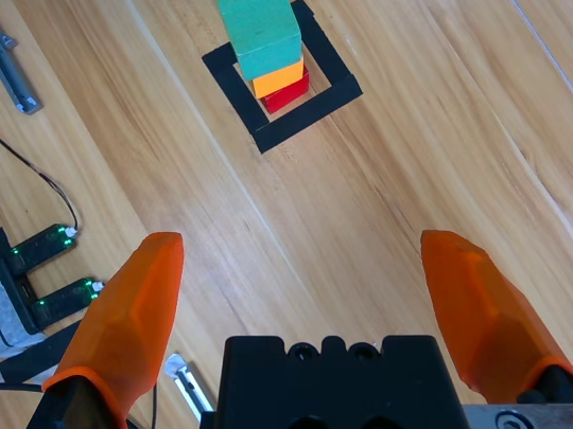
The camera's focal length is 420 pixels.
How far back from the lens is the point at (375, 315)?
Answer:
The camera depth at the point at (375, 315) is 34.9 cm.
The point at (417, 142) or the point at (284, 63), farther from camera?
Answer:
In this photo, of the point at (417, 142) and the point at (284, 63), the more distant one is the point at (417, 142).
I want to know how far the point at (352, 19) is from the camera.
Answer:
The depth of the point at (352, 19) is 36.5 cm.
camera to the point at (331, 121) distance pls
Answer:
The point at (331, 121) sits 36.0 cm from the camera.
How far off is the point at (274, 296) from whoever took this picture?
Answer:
The depth of the point at (274, 296) is 35.2 cm.
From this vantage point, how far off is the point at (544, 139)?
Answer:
The point at (544, 139) lies at roughly 35.4 cm from the camera.
